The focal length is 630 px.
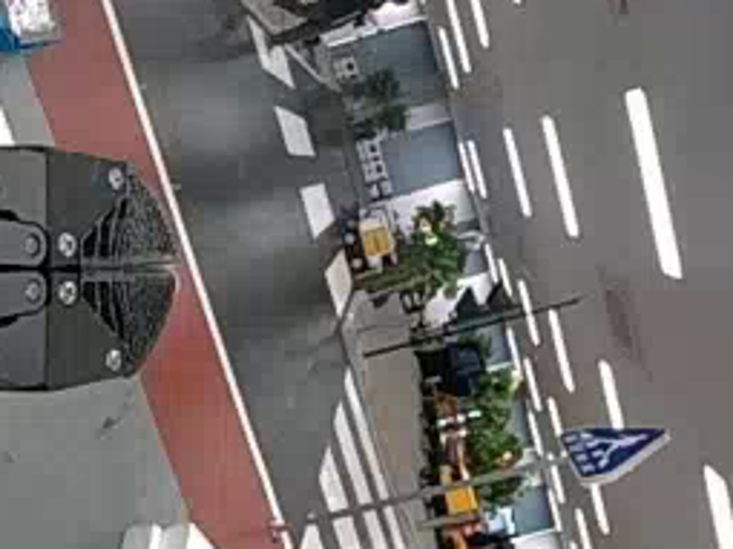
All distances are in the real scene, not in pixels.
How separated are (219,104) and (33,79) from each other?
241.9cm

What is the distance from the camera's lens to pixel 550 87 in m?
6.01

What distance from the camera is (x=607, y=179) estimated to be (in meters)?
5.05

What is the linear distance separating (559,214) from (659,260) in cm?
288.5

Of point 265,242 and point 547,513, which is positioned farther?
point 547,513

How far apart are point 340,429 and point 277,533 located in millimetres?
2286

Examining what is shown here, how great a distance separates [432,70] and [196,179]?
854.0 cm

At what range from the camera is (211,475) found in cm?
276.9

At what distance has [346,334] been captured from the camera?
710.0cm

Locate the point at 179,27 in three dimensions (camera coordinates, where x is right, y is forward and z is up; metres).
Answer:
(-1.227, 4.101, 1.627)

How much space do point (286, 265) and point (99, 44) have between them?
2657 mm

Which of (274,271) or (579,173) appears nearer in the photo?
(274,271)

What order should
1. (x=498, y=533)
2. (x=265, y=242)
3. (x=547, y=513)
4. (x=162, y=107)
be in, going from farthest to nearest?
(x=547, y=513), (x=498, y=533), (x=265, y=242), (x=162, y=107)

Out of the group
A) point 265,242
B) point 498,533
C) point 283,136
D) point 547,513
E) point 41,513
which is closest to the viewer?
point 41,513

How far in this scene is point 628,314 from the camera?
5525 millimetres

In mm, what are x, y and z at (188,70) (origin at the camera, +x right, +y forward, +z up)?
(-1149, 4035, 1320)

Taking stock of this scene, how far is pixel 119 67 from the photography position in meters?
2.98

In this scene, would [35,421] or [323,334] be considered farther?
[323,334]

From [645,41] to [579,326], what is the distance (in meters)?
4.59

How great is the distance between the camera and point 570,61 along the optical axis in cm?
518.4

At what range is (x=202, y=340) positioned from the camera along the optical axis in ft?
10.18

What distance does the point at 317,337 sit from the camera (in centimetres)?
573.8

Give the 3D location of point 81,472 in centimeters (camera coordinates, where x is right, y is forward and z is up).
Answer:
(-83.0, 184.8, -57.9)
